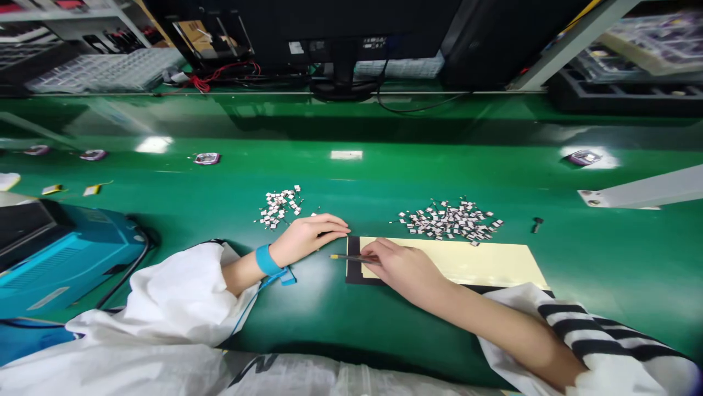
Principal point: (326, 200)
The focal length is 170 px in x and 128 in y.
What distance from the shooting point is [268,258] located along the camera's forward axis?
0.722 ft

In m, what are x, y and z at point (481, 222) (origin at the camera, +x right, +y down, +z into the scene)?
(0.249, 0.046, 0.273)

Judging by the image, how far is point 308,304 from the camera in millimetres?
227

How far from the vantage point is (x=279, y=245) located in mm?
228

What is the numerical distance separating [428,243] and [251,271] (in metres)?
0.26

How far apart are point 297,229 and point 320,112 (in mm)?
594

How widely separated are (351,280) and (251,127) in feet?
2.73

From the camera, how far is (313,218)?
24.0 cm

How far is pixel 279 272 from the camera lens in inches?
9.13

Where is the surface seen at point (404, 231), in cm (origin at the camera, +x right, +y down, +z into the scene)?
(12.5, 6.5, 27.3)

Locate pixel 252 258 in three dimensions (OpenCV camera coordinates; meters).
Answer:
(-0.099, 0.101, 0.226)

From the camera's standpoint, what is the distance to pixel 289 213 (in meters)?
0.30

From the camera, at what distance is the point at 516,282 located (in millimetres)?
234

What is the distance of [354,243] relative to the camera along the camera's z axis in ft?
0.88

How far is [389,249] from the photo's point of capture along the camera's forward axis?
0.686 feet
